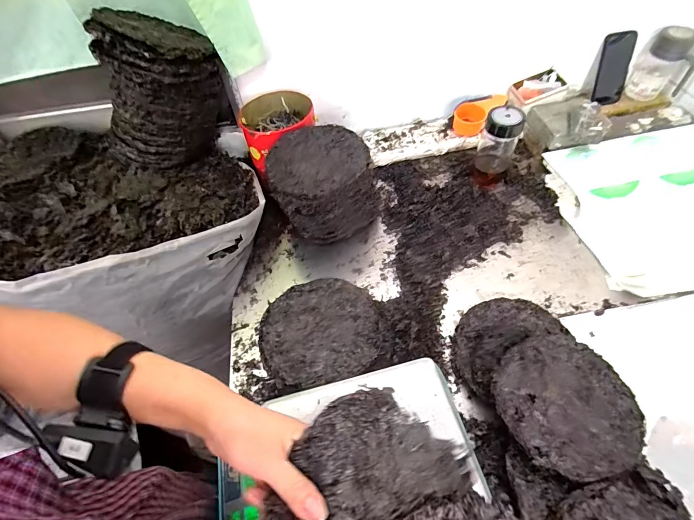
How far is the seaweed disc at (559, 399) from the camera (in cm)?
52.6
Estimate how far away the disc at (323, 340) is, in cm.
62.4
